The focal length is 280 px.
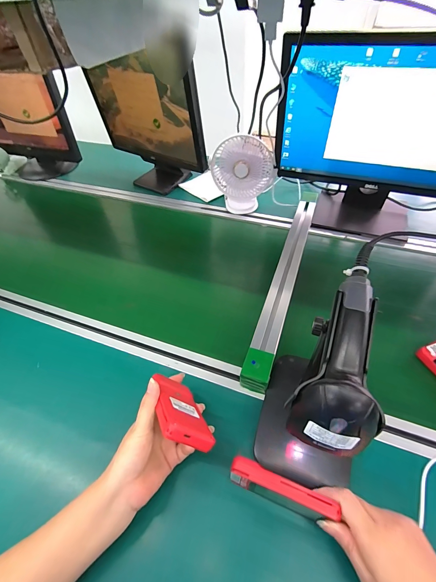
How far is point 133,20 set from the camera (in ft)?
1.103

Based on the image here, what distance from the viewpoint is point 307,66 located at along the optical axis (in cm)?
51.5

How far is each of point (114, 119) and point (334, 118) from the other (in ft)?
2.028

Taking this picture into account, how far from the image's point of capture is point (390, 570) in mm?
249

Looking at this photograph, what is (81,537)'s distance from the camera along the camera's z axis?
0.898ft

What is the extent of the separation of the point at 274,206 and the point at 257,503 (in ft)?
2.450

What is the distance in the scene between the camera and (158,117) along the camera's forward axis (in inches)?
28.42

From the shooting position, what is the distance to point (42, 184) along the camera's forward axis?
0.954m

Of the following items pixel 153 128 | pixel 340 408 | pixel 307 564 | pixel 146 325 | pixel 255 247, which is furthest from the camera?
pixel 146 325

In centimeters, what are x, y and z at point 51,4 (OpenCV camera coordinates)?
(-15.8, -27.3, 26.6)

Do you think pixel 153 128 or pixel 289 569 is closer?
pixel 289 569

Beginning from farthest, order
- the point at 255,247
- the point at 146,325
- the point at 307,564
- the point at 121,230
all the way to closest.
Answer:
the point at 146,325 → the point at 121,230 → the point at 255,247 → the point at 307,564

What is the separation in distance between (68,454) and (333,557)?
0.362 meters

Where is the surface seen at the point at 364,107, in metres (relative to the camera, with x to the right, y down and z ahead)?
(0.284, -0.355, 0.541)

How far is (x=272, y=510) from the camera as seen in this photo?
369mm

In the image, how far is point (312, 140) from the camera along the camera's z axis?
61.9 centimetres

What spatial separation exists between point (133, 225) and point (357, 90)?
89.5 centimetres

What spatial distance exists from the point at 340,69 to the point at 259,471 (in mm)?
653

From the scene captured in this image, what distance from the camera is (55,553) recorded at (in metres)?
0.270

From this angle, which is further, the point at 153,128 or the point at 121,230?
the point at 121,230

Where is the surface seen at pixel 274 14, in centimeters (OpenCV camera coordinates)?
(7.2, -35.2, 35.6)

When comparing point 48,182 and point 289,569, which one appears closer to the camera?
point 289,569

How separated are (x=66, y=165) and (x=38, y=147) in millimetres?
97
